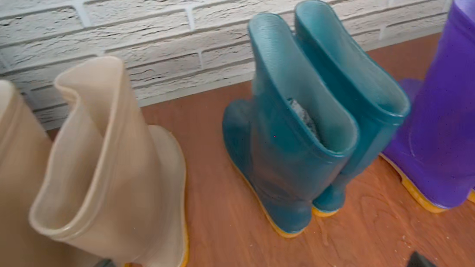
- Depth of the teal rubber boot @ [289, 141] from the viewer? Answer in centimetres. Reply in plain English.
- Its depth is about 25.7 centimetres.
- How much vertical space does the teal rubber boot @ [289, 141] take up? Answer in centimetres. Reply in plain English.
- Its top is 27.4 centimetres up.
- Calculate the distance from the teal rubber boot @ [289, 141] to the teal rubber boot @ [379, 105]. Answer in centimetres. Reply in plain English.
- Around 8.3 centimetres, point to point.
